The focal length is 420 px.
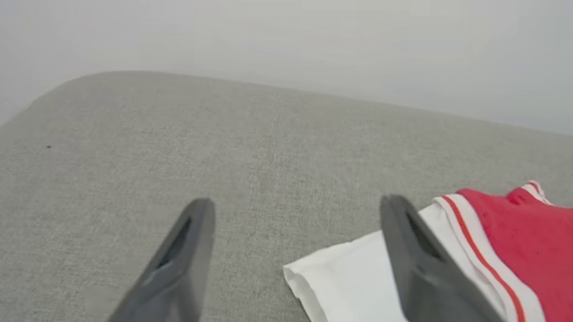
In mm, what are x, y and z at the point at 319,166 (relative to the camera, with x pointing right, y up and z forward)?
(25, -4, 331)

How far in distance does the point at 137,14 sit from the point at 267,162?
0.379m

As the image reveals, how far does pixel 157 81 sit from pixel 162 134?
0.118m

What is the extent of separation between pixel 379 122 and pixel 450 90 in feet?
0.857

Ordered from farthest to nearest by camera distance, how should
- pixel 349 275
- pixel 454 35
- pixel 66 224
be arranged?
pixel 454 35 > pixel 66 224 > pixel 349 275

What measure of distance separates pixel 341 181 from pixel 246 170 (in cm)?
7.3

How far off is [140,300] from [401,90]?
58.4 cm

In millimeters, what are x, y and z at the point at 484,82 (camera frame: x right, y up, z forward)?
(286, 114, 589)

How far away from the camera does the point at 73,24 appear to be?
602 millimetres

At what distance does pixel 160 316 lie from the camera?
70 mm

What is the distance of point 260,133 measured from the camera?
36.8cm

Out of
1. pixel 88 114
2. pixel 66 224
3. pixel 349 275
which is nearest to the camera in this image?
pixel 349 275

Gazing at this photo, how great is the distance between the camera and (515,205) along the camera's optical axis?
0.895 feet

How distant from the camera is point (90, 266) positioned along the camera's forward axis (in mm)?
243

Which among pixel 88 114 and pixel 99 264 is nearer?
pixel 99 264

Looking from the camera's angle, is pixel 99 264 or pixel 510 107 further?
pixel 510 107

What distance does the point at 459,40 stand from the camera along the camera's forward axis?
21.94 inches

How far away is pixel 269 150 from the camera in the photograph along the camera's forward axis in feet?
1.138

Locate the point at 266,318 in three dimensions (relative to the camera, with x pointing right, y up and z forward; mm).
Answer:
(-11, -83, 223)

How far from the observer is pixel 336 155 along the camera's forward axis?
346 millimetres

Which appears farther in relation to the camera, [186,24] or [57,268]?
[186,24]

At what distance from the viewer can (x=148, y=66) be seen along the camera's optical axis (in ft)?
2.051

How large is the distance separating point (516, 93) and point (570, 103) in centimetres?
8.6
